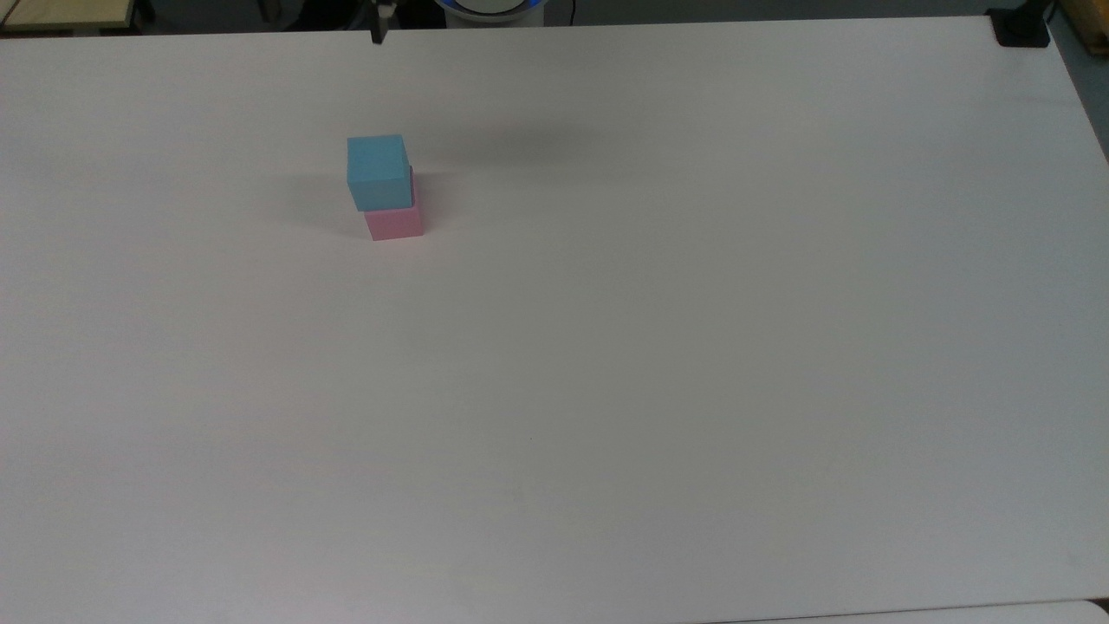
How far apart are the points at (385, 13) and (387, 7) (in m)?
0.008
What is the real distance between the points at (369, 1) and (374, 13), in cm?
1.1
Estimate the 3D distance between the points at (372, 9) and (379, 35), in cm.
2.7
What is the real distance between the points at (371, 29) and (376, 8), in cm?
1.8
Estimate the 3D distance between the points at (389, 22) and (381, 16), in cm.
1.4
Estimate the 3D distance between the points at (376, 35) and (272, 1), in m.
0.09
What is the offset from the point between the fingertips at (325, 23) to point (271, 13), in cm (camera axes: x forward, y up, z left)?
-0.4, 0.7, 4.2
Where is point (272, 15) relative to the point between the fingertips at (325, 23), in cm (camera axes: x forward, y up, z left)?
-0.1, 0.7, 4.3
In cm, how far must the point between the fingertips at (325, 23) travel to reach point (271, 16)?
4.3
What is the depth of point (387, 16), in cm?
60.6
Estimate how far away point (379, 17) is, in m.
0.60
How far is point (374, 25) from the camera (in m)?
0.61
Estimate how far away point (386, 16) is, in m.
0.61
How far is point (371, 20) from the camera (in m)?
0.60
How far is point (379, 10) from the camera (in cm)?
59.9
